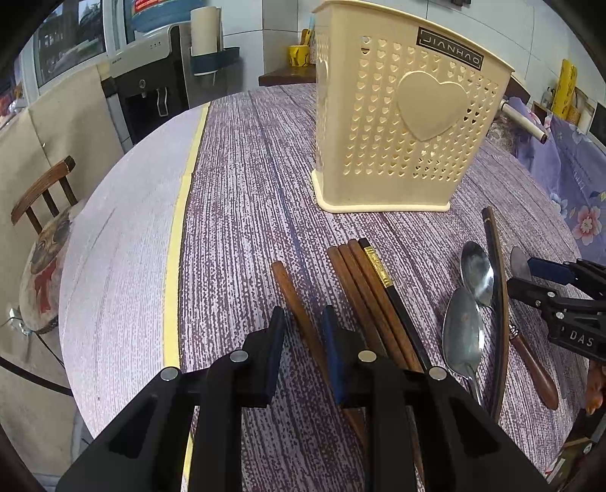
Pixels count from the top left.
Operator: Is the spot at (127, 318) more in the foreground than the spot at (142, 234)?
Robot: Yes
Operator: distance from camera to the holder at pixel (398, 133)?
Robot: Approximately 12.5 cm
Operator: Distance of the spot at (398, 144) from camera < 10 cm?
Robot: No
Operator: In this picture, how far from the camera is the lone chopstick at pixel (292, 291)?
Robot: Approximately 13.6 cm
Operator: So how far away from us is the spot at (154, 321) in this picture?
Robot: Approximately 12.0 cm
